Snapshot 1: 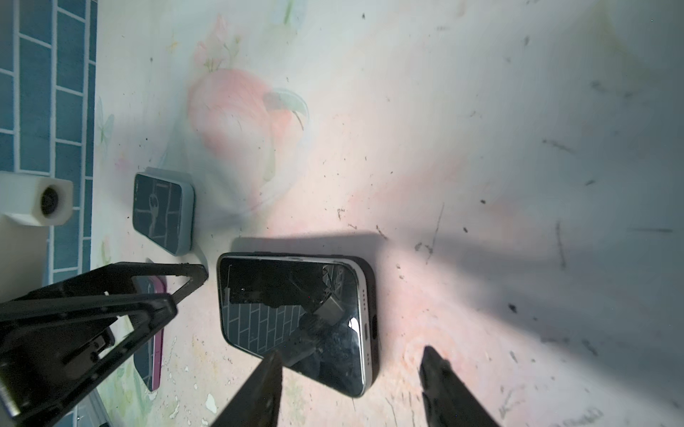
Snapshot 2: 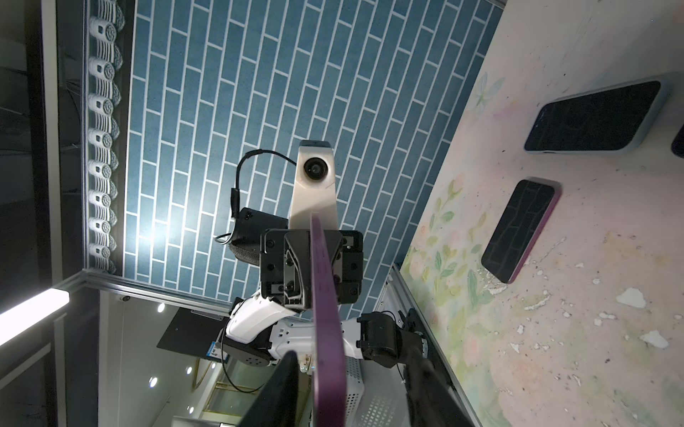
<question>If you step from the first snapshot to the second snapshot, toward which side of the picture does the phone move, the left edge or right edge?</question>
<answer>right edge</answer>
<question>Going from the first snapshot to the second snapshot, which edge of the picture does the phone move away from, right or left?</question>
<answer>left</answer>
